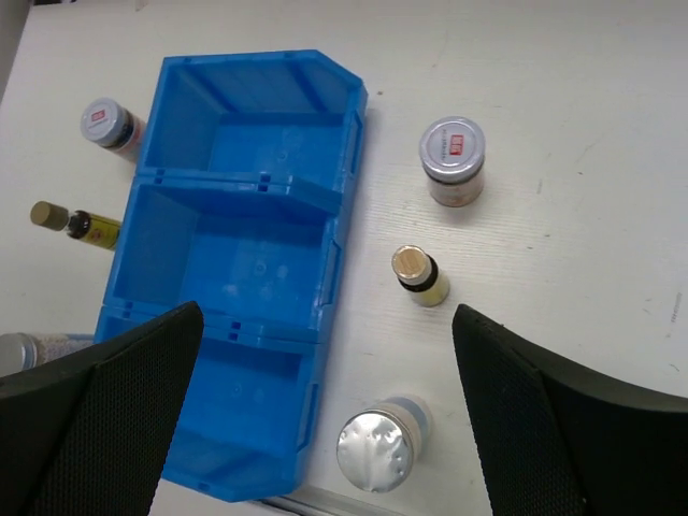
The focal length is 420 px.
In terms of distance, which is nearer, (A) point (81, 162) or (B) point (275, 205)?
(B) point (275, 205)

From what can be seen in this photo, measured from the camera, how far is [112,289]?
0.467 meters

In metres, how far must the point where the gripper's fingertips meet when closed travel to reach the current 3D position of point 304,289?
0.369

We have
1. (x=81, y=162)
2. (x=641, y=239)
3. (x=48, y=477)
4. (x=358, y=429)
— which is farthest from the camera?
(x=81, y=162)

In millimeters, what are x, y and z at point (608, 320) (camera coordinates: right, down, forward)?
(265, 56, 417)

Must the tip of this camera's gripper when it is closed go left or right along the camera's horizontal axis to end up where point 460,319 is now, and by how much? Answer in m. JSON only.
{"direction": "right", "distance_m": 0.045}

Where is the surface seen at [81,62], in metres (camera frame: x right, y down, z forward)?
(-0.455, -0.348, 0.719)

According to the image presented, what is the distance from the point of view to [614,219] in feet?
1.419

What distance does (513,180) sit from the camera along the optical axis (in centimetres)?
47.0

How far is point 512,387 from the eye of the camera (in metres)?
0.096

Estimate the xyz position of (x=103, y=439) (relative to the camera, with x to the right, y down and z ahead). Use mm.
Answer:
(-51, 37, 89)

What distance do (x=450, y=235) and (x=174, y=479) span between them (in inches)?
15.13

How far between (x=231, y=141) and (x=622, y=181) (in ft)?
1.588

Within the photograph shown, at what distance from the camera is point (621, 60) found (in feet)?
1.507

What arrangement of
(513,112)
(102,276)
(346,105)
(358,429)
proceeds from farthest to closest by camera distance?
(102,276) > (346,105) > (513,112) > (358,429)

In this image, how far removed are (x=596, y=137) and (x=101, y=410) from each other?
51.7cm

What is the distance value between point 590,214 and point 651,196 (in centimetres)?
6.0

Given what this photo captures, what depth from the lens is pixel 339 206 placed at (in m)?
0.470

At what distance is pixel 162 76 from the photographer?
505 mm

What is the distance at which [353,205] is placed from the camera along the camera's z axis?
52.2 centimetres

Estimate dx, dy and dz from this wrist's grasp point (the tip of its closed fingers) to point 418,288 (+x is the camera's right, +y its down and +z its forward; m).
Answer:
(0.071, 0.005, 0.219)

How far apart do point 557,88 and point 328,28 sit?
31.2 centimetres

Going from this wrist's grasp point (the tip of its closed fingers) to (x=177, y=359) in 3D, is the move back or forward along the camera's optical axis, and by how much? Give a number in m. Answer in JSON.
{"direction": "back", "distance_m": 0.022}

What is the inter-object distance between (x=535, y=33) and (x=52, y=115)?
764 mm

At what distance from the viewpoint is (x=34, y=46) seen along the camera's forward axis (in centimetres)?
76.3

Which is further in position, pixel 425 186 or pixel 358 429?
pixel 425 186

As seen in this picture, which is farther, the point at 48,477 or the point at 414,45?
the point at 414,45
